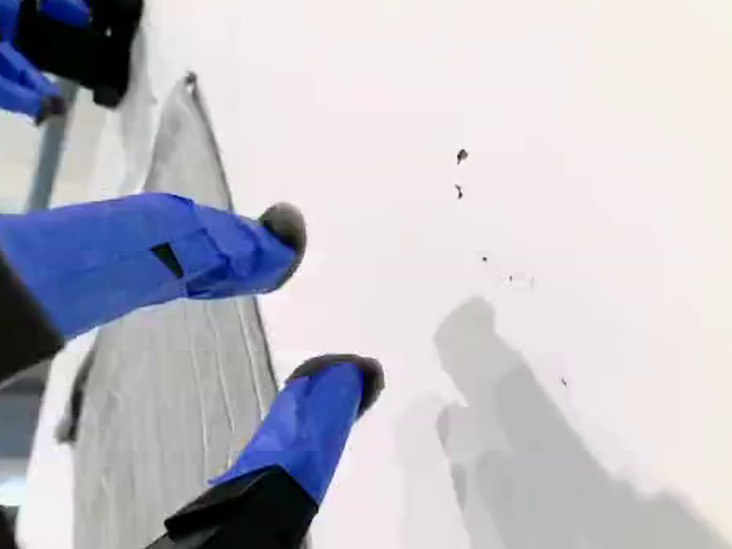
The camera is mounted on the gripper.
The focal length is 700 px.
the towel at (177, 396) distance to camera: 13.1 in.
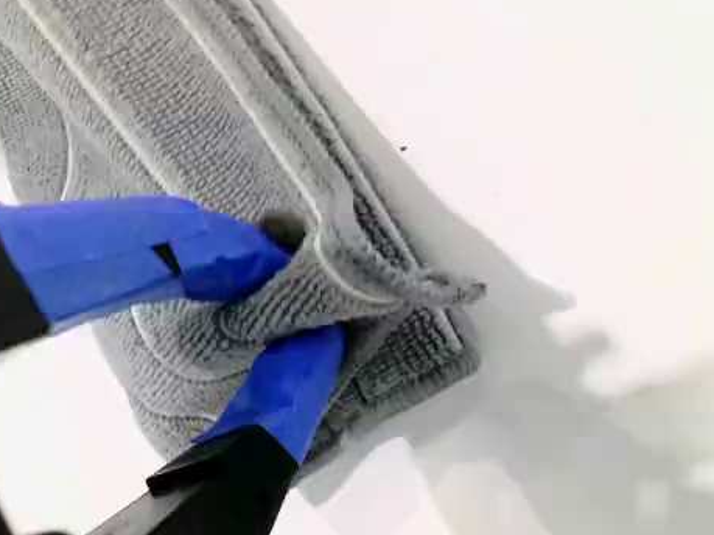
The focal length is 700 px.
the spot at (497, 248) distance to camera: 6.5 in.
